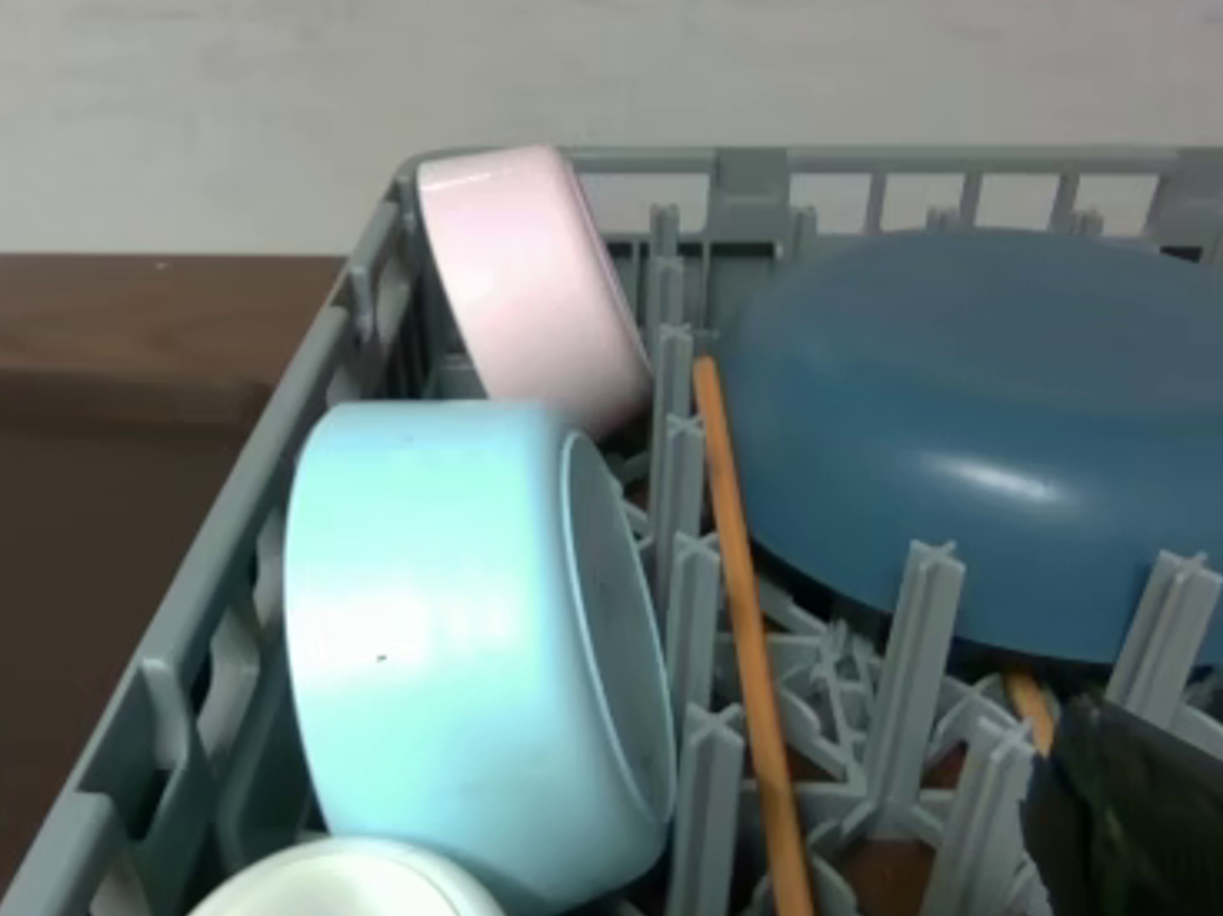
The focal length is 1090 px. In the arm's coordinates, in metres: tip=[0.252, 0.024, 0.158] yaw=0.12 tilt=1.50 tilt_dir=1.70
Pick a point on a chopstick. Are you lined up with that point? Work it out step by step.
Chopstick: at (728, 507)
Spot straight below the gripper: below the picture
Offset right in the picture ≈ 0.059 m
Offset up in the picture ≈ 0.184 m
Picture right, in the arm's axes = (cos(yaw), sin(yaw)) = (cos(0.12), sin(0.12)) = (0.993, 0.120)
Picture up, in the arm's axes = (-sin(yaw), cos(yaw)) = (-0.120, 0.993)
Move = offset right * picture right + offset up * picture up = 0.059 * (0.993, 0.120) + 0.184 * (-0.120, 0.993) = (0.037, 0.190) m
Goal = tip + move = (0.252, 0.024) + (0.037, 0.190) = (0.289, 0.214) m
Distance to move = sqrt(0.037^2 + 0.190^2) = 0.194 m
Lined up (within 0.02 m)? 0.194 >= 0.02, so no
